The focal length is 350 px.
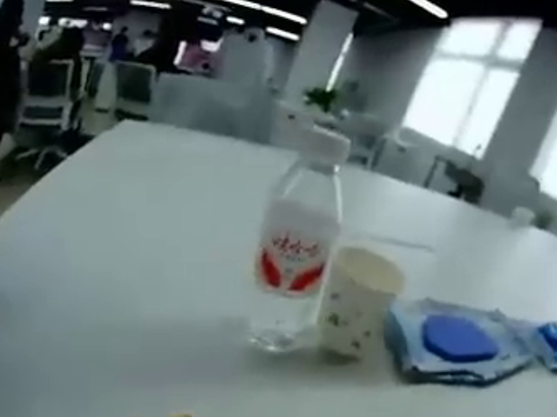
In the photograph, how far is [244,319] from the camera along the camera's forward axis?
310 mm

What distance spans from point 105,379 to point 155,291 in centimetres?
11.5

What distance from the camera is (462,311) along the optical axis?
0.390 meters

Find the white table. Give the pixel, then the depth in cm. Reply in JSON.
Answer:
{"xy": [120, 294], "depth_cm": 29.7}

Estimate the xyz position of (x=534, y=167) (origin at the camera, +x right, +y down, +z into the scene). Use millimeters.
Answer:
(2080, -432, 2392)

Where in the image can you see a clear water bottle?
(296, 247)

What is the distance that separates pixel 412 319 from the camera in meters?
0.352

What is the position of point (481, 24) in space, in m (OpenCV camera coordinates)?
(2.143, -2.325, 3.306)

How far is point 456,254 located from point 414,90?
4.165 metres

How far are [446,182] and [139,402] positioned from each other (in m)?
3.230

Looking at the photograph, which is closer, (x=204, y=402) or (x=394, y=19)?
(x=204, y=402)

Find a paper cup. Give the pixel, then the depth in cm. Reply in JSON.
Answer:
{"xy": [357, 304], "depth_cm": 26.0}

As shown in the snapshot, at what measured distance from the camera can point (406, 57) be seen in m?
4.547

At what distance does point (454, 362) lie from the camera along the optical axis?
0.299 meters

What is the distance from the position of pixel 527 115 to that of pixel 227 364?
3325 mm

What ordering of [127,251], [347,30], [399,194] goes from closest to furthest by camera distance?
[127,251] → [399,194] → [347,30]

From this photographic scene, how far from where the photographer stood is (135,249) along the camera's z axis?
1.231ft

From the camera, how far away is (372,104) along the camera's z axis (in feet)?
16.703

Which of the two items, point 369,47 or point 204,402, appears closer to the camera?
point 204,402

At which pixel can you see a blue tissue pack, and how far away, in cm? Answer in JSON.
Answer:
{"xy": [556, 339], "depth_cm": 34.3}

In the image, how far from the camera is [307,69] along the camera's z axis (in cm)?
529.5
